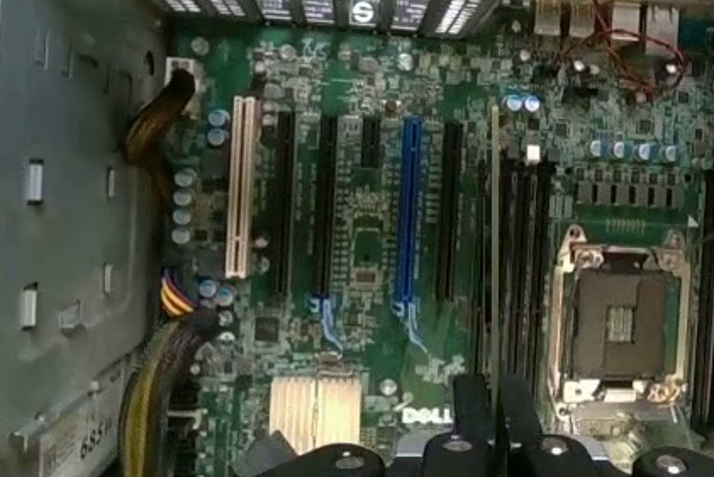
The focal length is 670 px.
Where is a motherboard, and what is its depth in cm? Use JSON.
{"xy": [357, 170], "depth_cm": 34.0}
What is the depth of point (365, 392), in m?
0.343
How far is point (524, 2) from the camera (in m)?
0.324
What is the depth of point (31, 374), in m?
0.210
